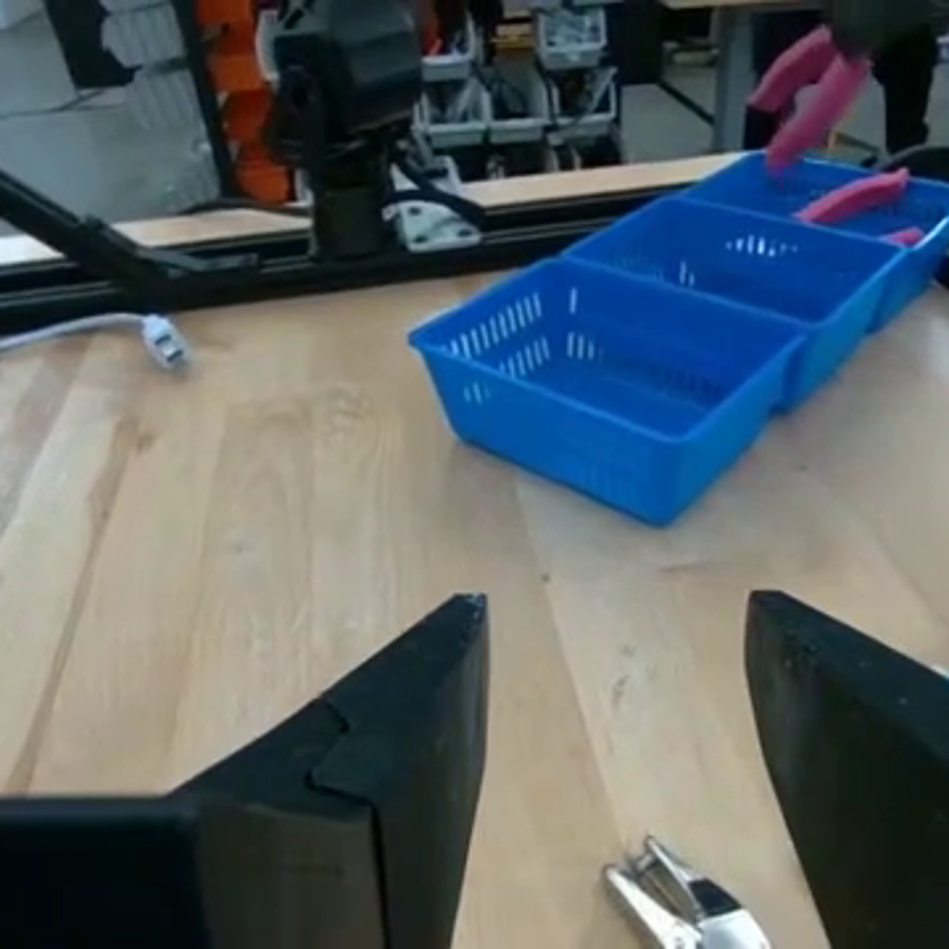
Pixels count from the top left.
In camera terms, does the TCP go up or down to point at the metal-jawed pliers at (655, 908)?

down

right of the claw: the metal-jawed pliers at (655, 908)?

yes

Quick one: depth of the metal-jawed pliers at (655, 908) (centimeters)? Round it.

approximately 23 cm

